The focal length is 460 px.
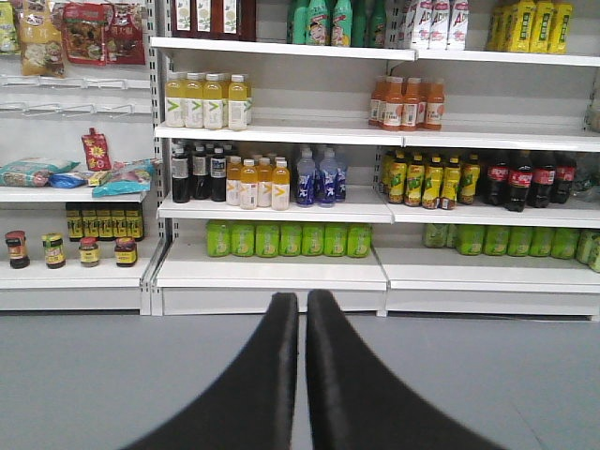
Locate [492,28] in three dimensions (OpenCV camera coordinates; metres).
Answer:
(0.689, -0.637, 1.647)

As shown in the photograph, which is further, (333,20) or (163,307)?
(163,307)

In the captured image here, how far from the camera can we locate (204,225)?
2.027 meters

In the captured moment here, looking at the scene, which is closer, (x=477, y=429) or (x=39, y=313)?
(x=477, y=429)

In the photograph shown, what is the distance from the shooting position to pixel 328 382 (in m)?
0.081

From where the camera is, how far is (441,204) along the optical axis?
5.416 ft

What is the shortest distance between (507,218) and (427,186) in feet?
0.945

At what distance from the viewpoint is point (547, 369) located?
1.611 m

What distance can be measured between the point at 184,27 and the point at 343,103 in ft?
2.334

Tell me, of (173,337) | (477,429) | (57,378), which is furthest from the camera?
(173,337)

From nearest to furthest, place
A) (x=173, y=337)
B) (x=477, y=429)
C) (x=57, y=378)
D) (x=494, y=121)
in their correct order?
(x=477, y=429) < (x=57, y=378) < (x=173, y=337) < (x=494, y=121)

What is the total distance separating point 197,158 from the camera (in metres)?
1.785

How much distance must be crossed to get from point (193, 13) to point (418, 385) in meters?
1.429

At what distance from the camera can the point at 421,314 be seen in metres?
1.746

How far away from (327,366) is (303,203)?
1568mm

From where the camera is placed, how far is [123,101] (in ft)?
6.229

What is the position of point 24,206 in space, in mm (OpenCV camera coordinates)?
(-1134, -11, 1957)

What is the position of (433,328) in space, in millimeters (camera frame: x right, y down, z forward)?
(493, 432, 1683)

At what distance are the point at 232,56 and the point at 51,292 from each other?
1124 millimetres

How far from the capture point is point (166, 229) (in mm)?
2015

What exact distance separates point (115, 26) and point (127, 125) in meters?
0.378

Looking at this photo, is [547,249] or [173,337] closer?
[173,337]

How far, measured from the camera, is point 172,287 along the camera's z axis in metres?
1.761
